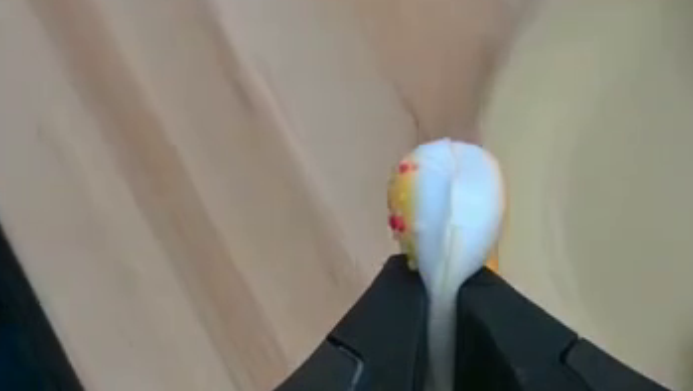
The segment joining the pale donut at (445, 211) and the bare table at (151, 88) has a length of 186 mm.
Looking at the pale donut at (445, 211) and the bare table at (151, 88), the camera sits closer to the pale donut.
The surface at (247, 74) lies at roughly 238 mm from the camera.
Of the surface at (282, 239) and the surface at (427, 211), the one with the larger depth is the surface at (282, 239).
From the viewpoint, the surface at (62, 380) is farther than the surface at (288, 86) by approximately 53 mm.
